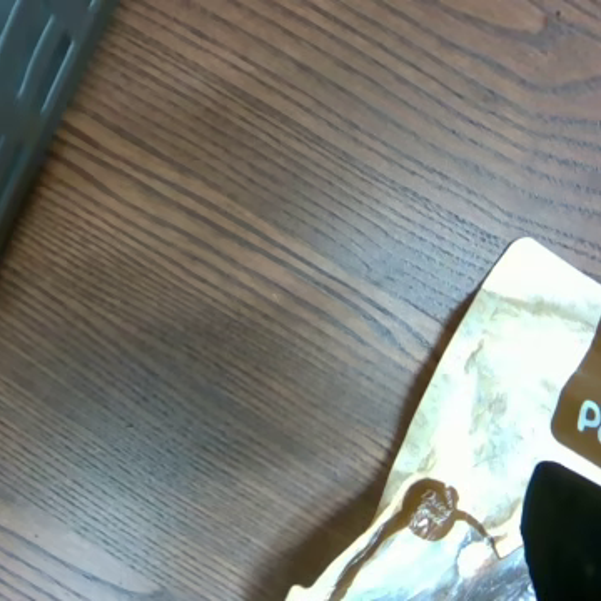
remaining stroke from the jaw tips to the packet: 9.4 centimetres
